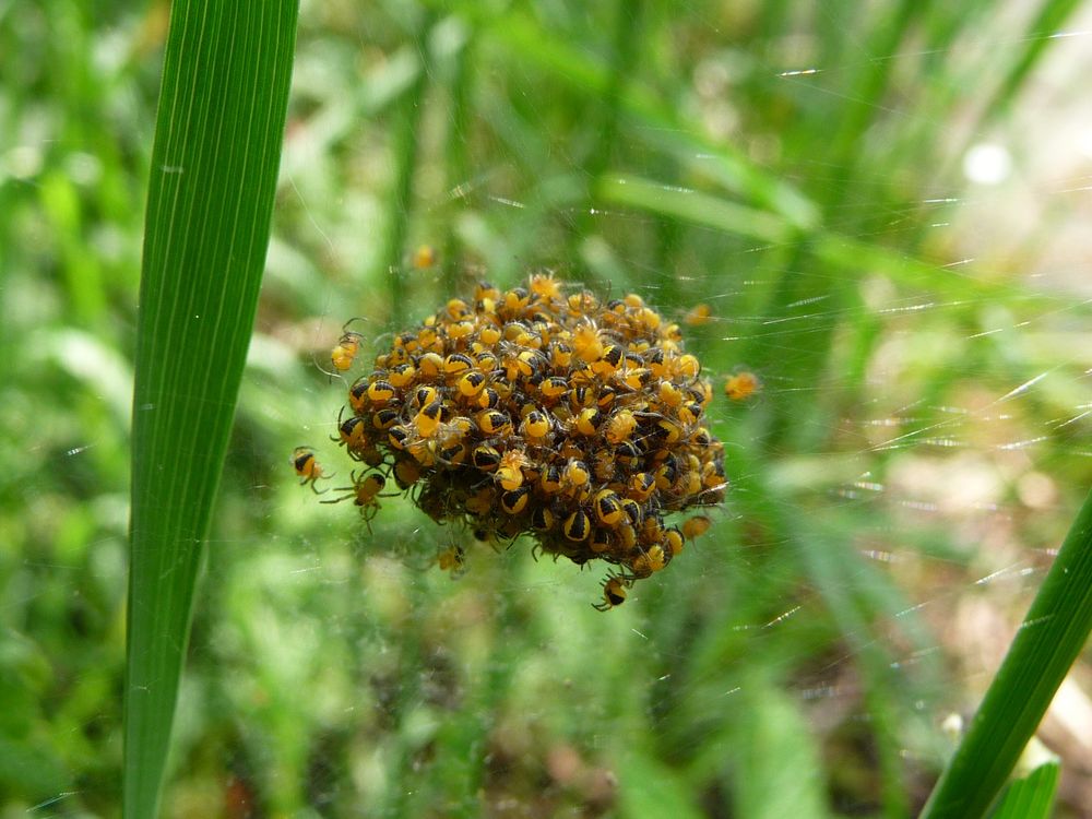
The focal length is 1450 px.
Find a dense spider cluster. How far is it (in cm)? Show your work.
Location: (543, 426)
Edges: (336, 367), (723, 465)
Size in the image = √((723 − 336)² + (465 − 367)²) = 399 px
Physical size ≈ 2.0 cm
Distance = focal length × physical size ÷ size in the image = 1450 × 2.0 ÷ 399 = 7.3 cm
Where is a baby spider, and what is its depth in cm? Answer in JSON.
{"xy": [364, 494], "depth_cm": 7.8}
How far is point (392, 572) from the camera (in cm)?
8.1
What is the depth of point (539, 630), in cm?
8.6
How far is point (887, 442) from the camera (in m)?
0.086
